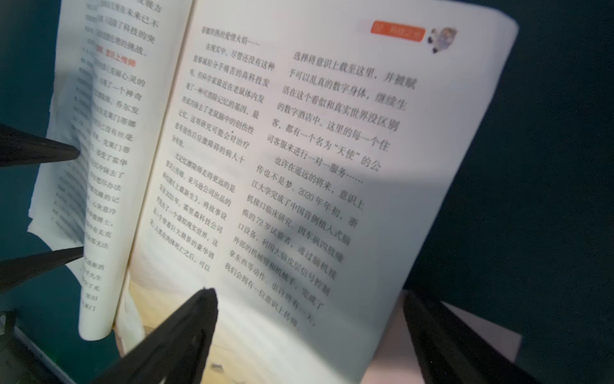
How far away from the viewer does pixel (478, 157) sit (m)? Use a full sentence. Relative to the camera, pixel (478, 157) sits at a depth of 0.089 m.
Work out how far pixel (132, 188) is from pixel (421, 20). [m] Use a full sentence. Measured in 3D, the distance from pixel (132, 188) to pixel (421, 20) is 0.192 m.
Tell me the distance from the viewpoint to pixel (184, 22). [m] Use a full sentence. Seen from the camera, pixel (184, 22) lies at a depth of 0.133 m.
camera to pixel (148, 138) distance pls
[m] Use a full sentence. Seen from the camera, pixel (148, 138) lies at a depth of 0.144 m.
Compute the depth of pixel (421, 20) in camera coordinates. [m] Use a full sentence. From where the picture was taken, pixel (421, 20) is about 0.091 m away.
How far apart, point to point, are pixel (470, 81) and pixel (184, 22) (m)? Use a full sentence. Measured in 3D, the distance from pixel (470, 81) to pixel (184, 22) is 0.160 m.
Give me the range from the camera to pixel (470, 81). [m] Use a full sentence. The depth at pixel (470, 81) is 0.088 m.
Pixel (132, 188) or pixel (461, 207): which one is nearer the camera? Use a full sentence. Pixel (132, 188) and pixel (461, 207) differ in depth, and the closer of them is pixel (461, 207).
